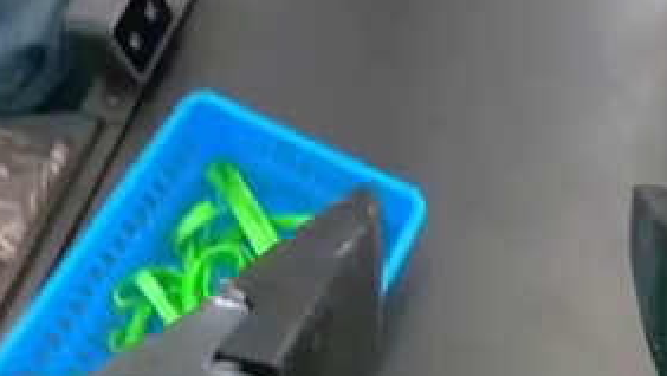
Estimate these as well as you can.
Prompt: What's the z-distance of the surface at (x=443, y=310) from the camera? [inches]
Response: approximately 13.6 inches

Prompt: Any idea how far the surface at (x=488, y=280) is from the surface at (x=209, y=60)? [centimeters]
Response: approximately 18.4 centimeters

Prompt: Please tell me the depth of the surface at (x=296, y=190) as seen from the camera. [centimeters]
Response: approximately 34.6 centimeters

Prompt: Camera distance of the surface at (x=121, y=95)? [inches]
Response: approximately 15.6 inches

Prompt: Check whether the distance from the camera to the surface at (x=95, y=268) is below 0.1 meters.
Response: no

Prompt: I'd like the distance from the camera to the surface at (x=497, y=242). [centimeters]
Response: approximately 35.6 centimeters

